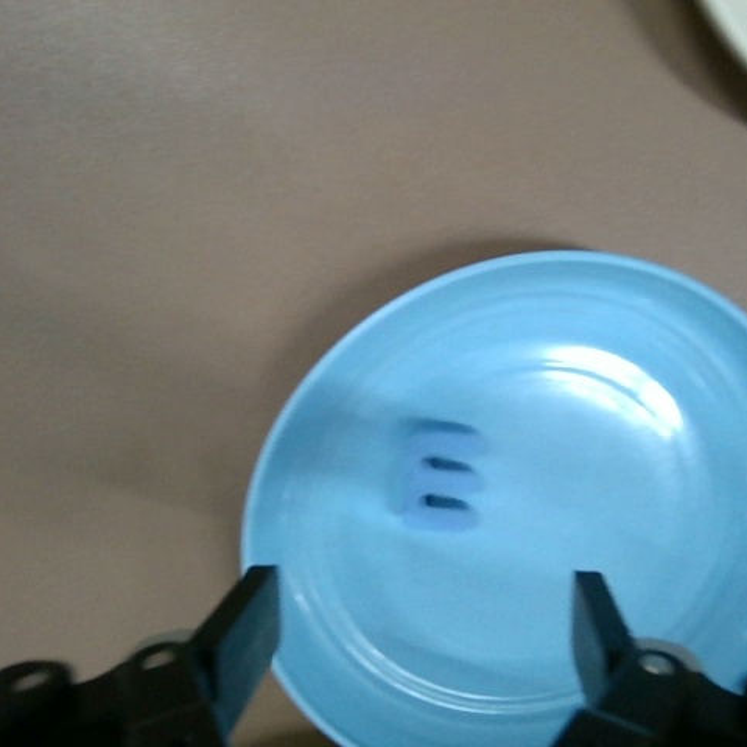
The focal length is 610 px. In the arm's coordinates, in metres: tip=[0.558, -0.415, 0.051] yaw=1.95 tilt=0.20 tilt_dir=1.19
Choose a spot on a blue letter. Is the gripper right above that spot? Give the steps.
Blue letter: at (442, 473)
Going straight down, the gripper lands at: (414, 531)
Offset right in the picture ~ 0.010 m
Offset up in the picture ~ 0.021 m
Picture right, in the arm's axes = (cos(yaw), sin(yaw)) = (cos(1.95), sin(1.95)) = (-0.370, 0.929)
Picture up, in the arm's axes = (-sin(yaw), cos(yaw)) = (-0.929, -0.370)
Move = offset right * picture right + offset up * picture up = 0.010 * (-0.370, 0.929) + 0.021 * (-0.929, -0.370) = (-0.023, 0.002) m
New position = tip + move = (0.558, -0.415) + (-0.023, 0.002) = (0.535, -0.413) m
Distance to move = sqrt((-0.023)**2 + 0.002**2) = 0.023 m
Lined up (within 0.02 m)? 0.023 >= 0.02, so no
